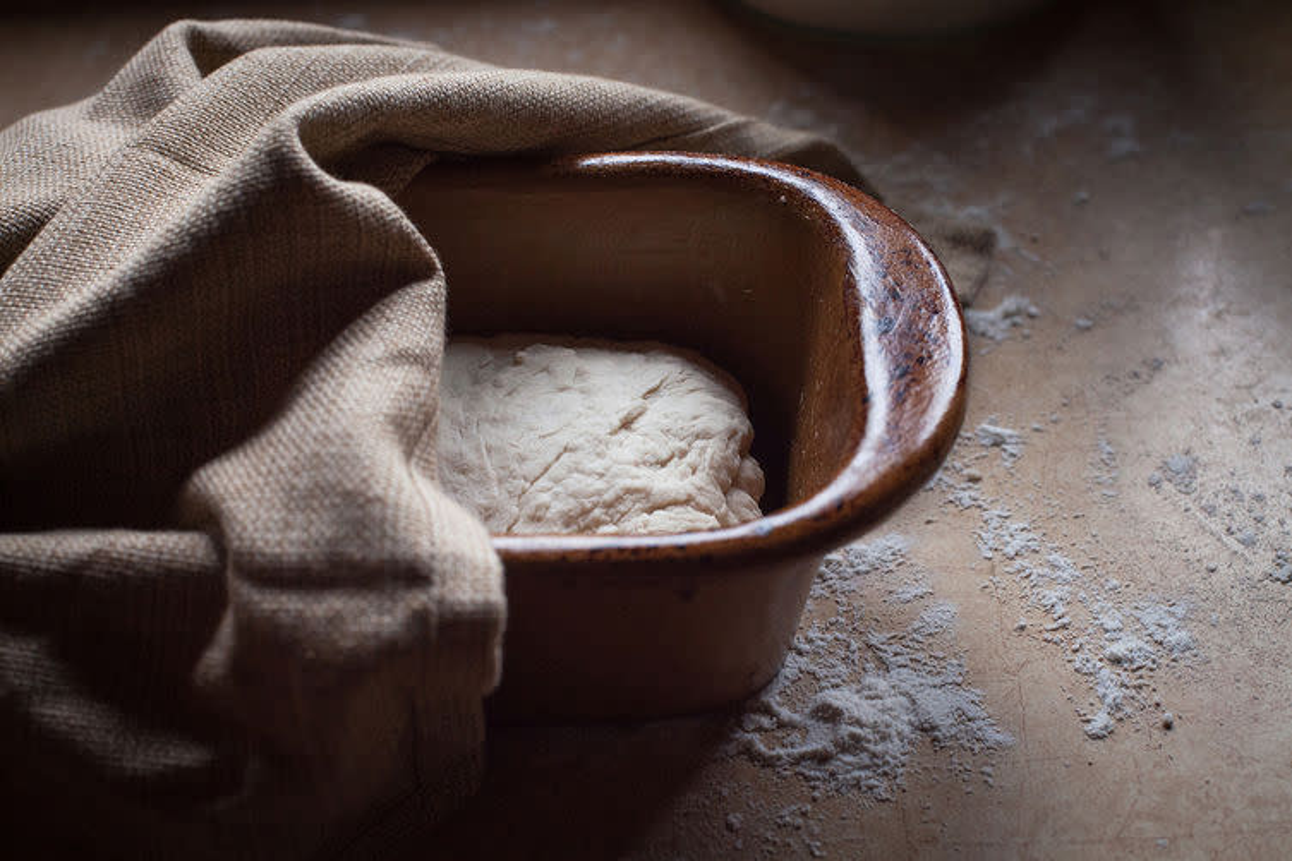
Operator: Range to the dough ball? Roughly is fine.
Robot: 48 cm.
